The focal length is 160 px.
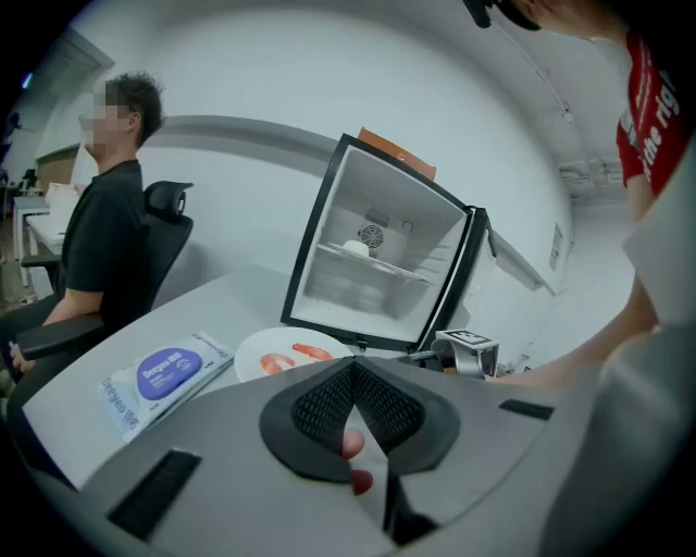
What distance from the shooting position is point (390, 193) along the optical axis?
1.535ft

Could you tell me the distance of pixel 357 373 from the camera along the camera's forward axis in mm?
96

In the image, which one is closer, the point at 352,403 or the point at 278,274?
the point at 352,403

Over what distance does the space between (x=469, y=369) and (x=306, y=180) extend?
3.241ft

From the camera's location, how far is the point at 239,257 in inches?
32.91

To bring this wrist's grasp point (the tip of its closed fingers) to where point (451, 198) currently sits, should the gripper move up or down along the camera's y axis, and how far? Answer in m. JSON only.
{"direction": "up", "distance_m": 0.269}

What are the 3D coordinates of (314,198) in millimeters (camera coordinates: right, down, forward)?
(-189, -427, 840)

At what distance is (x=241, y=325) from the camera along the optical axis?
14.09 inches

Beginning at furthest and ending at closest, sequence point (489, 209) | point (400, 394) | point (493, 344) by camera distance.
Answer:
point (489, 209)
point (493, 344)
point (400, 394)

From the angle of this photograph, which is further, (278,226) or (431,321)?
(278,226)

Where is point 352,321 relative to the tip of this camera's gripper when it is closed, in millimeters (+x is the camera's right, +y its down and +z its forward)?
(2, 75, 347)

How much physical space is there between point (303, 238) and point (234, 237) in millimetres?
740

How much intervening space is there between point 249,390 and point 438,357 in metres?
0.182

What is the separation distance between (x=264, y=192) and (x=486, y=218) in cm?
99.3

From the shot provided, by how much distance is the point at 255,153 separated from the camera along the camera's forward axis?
2.380ft

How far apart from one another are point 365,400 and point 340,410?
1.7 centimetres

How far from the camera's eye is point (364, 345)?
0.419 meters

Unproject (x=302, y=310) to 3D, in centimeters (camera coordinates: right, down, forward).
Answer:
(-12.1, 8.9, 41.2)

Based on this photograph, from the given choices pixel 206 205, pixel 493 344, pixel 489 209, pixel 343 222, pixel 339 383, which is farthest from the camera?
pixel 489 209

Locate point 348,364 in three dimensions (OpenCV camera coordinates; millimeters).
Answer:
(-1, 56, 97)

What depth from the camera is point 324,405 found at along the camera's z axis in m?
0.073

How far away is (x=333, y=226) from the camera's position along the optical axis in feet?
1.797

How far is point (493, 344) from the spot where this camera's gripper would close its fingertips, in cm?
18.4

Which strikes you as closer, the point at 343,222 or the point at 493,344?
the point at 493,344

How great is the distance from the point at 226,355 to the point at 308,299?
0.272 meters

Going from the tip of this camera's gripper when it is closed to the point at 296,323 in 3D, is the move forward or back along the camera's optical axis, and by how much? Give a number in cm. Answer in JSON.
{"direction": "forward", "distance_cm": 26.9}

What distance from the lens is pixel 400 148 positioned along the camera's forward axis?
36.6 centimetres
